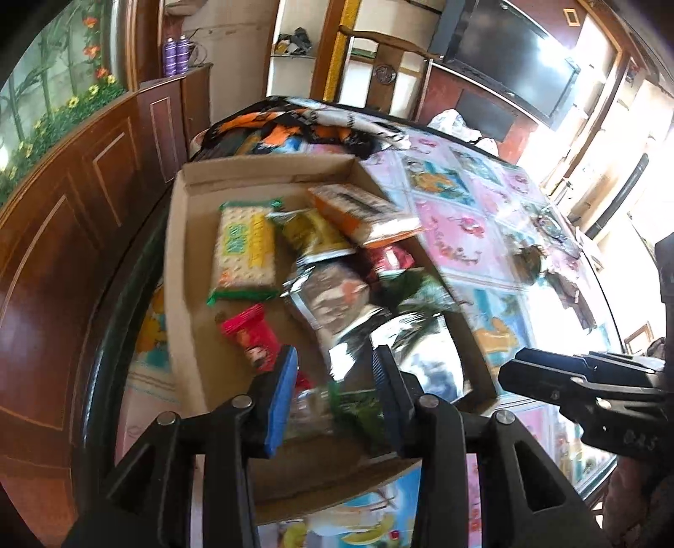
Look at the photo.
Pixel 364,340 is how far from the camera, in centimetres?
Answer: 17.3 centimetres.
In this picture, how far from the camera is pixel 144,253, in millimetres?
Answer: Roughly 201 millimetres.
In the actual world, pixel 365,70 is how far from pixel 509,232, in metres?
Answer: approx 1.331 metres
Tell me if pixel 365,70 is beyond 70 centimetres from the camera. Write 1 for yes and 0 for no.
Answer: 1
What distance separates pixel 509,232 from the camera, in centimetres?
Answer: 35.8 centimetres from the camera.
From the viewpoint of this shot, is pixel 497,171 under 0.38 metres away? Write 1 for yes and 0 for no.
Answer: 0
